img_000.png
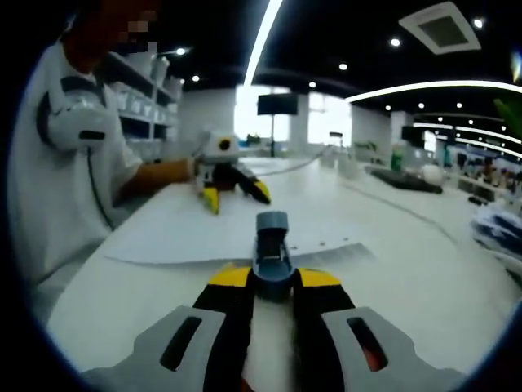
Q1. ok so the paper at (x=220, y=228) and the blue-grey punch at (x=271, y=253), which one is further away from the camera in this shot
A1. paper

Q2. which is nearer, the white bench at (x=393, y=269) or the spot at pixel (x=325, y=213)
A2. white bench at (x=393, y=269)

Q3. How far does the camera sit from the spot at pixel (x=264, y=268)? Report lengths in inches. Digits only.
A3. 4.3

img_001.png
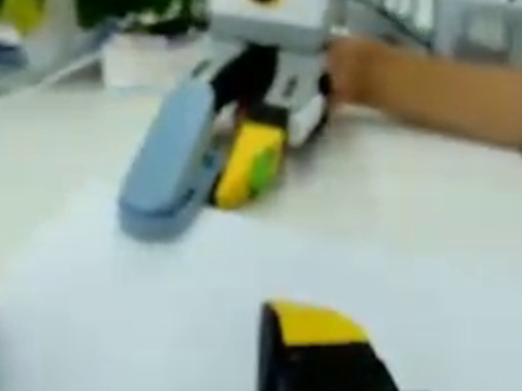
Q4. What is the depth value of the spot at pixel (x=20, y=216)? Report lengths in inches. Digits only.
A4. 6.5

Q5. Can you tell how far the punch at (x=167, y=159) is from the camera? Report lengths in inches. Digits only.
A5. 6.2

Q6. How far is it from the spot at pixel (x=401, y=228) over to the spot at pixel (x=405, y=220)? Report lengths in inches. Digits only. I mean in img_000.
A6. 1.7

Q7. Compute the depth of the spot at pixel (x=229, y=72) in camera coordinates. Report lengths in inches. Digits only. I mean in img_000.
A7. 130.1

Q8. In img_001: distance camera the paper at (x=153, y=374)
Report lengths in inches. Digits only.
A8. 4.3

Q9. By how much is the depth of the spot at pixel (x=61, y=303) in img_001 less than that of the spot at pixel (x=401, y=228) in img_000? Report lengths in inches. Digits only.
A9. 2.9

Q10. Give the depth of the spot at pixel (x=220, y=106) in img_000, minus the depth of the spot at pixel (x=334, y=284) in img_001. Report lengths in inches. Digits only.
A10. 155.7

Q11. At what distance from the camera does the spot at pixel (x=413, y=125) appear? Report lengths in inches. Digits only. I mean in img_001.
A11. 14.2

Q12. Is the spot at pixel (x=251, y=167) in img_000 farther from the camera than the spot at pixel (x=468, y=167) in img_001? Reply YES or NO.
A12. YES

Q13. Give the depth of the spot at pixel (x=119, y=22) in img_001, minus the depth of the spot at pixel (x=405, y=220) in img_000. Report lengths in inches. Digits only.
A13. 7.3

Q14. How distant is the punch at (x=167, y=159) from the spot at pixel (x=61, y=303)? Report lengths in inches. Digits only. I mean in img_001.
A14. 2.6

